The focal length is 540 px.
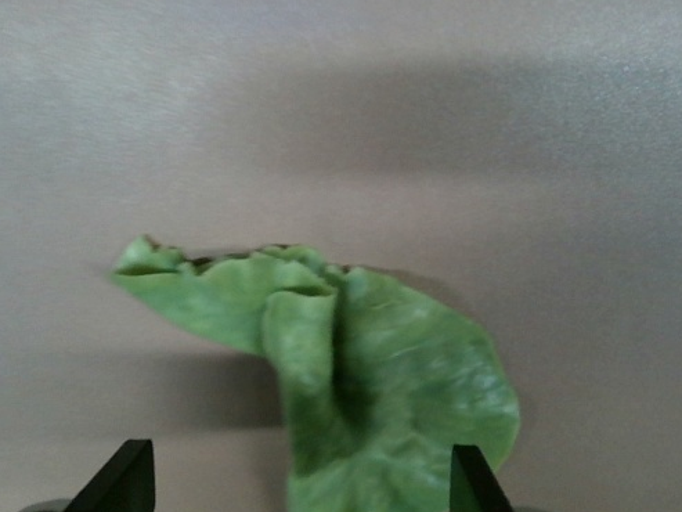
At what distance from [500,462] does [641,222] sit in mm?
97

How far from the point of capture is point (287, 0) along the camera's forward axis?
0.153 m

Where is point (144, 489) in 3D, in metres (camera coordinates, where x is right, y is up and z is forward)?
(-0.054, -0.064, 0.144)

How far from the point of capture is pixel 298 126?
0.163 metres

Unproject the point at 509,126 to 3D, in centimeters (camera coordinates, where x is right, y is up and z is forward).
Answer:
(5.2, 3.9, 16.5)

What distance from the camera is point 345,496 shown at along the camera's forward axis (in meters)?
0.186

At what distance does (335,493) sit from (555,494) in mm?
87

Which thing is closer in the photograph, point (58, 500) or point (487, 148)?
point (487, 148)

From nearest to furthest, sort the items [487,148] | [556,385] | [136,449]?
[136,449], [487,148], [556,385]

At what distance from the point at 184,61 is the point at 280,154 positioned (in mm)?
38

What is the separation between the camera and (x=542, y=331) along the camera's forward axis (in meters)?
0.184

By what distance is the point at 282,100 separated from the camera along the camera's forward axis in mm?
160

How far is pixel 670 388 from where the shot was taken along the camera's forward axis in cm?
19.1

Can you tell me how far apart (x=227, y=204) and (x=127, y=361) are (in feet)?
0.216

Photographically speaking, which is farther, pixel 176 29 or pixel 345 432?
pixel 345 432

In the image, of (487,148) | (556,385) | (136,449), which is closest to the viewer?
(136,449)

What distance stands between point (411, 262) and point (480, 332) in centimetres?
3.3

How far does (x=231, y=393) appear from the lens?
0.187 metres

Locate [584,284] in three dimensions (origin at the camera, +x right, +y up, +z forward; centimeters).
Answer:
(8.2, -1.0, 18.0)

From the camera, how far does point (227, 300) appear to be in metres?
0.170

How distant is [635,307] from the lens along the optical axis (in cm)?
18.2

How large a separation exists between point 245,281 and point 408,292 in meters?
0.051

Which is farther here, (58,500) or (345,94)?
(58,500)
